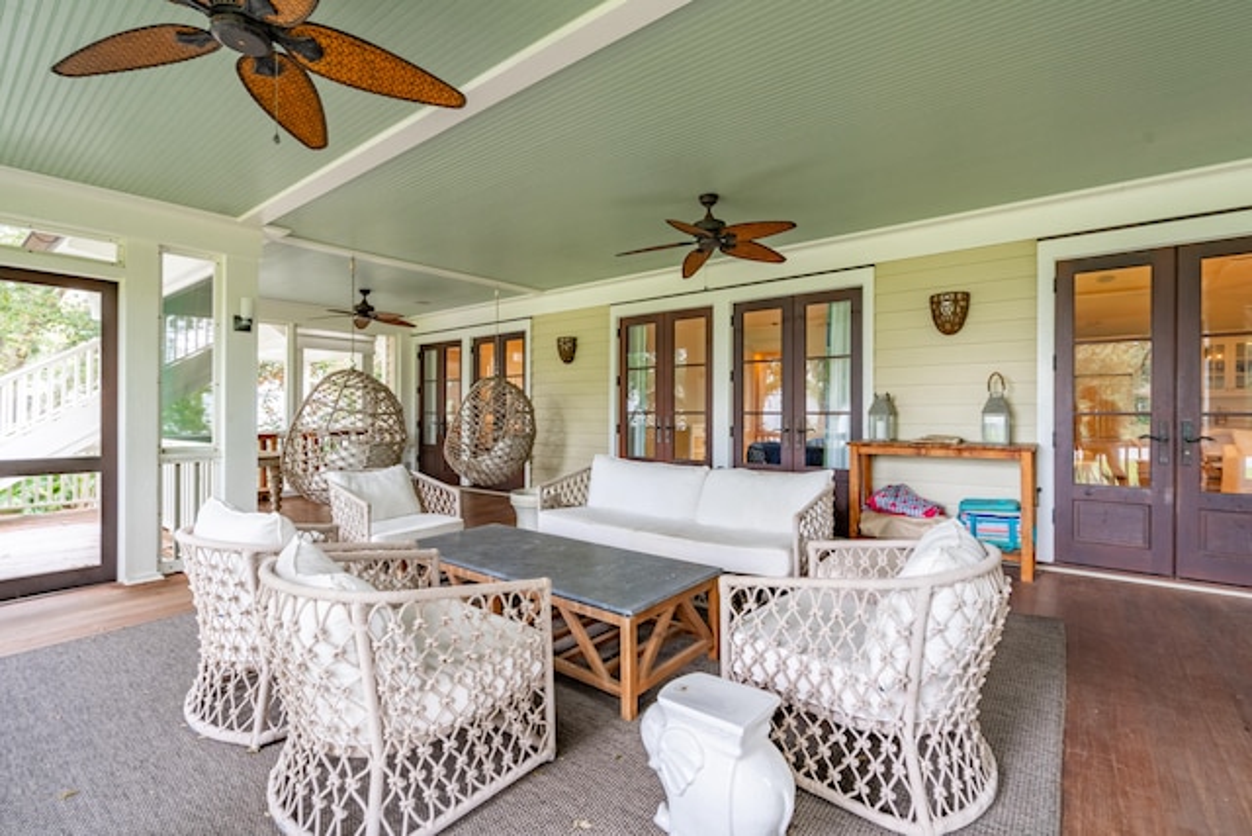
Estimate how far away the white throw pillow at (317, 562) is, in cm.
178.4
